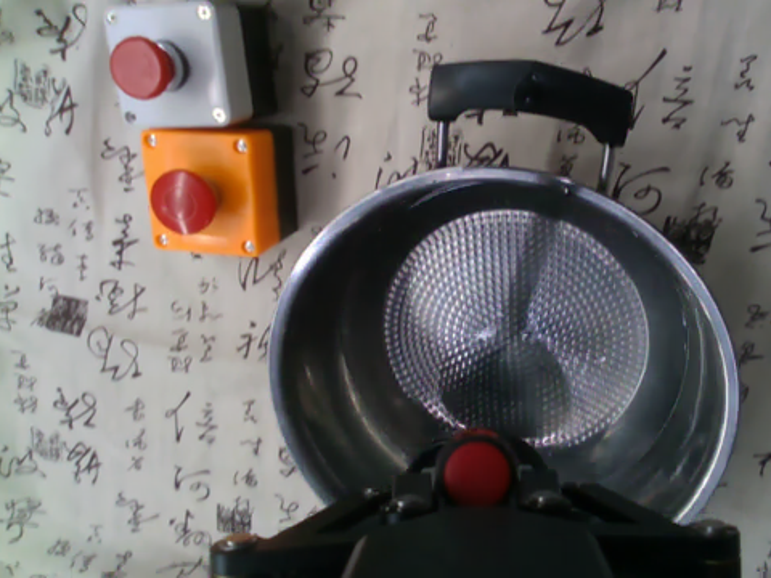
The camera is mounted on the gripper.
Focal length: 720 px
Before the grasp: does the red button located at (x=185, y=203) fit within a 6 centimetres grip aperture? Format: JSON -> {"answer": true}
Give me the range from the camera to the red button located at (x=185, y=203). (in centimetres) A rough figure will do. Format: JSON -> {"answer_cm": 44}
